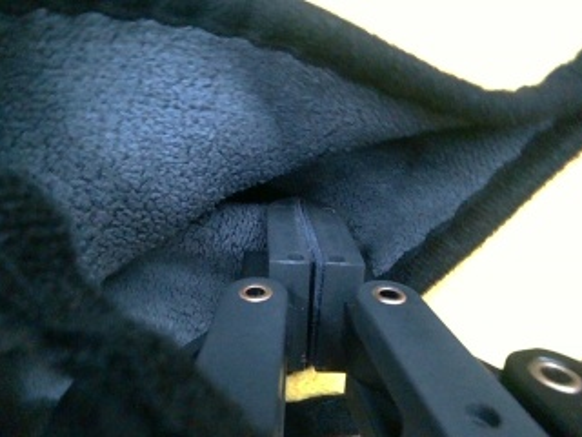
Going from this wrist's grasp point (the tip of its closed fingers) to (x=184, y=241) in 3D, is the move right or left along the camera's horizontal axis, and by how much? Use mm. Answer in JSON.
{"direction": "left", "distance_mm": 34}

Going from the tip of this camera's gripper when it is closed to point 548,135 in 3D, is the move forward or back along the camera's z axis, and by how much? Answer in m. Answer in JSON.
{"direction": "forward", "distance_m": 0.023}

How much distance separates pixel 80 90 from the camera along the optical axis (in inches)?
3.70

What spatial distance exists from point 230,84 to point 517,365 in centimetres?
8.6

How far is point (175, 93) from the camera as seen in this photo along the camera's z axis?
97 millimetres

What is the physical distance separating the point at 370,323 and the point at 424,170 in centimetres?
7.2

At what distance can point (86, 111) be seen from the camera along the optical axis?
0.093m

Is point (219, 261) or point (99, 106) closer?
point (99, 106)

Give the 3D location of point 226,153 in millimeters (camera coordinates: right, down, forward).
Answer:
(-17, -17, 102)

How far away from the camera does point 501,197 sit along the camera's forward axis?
0.415 feet

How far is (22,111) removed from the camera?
0.302 ft

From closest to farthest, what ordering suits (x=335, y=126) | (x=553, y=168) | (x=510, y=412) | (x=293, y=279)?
1. (x=510, y=412)
2. (x=293, y=279)
3. (x=335, y=126)
4. (x=553, y=168)

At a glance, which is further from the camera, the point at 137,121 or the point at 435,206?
the point at 435,206

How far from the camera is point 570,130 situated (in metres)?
0.138

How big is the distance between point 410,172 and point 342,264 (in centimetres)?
5.8

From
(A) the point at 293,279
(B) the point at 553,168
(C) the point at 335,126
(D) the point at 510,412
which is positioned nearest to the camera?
(D) the point at 510,412

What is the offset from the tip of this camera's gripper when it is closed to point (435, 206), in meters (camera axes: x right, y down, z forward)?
(0.043, -0.010, 0.012)

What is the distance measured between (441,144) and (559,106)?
0.043 metres

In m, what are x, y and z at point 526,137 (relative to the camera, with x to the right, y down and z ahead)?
(0.076, -0.026, 0.133)

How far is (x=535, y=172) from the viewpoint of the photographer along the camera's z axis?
0.130 m

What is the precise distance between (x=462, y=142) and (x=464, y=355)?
85 mm

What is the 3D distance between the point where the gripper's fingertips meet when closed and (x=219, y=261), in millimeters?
26

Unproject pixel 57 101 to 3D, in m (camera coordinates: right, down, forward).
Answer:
(-0.058, -0.029, 0.093)

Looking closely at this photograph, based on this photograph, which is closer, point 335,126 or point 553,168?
point 335,126

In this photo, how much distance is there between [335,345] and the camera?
9.0 centimetres

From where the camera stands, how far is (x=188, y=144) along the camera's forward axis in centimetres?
9.9

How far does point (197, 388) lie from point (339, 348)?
0.045m
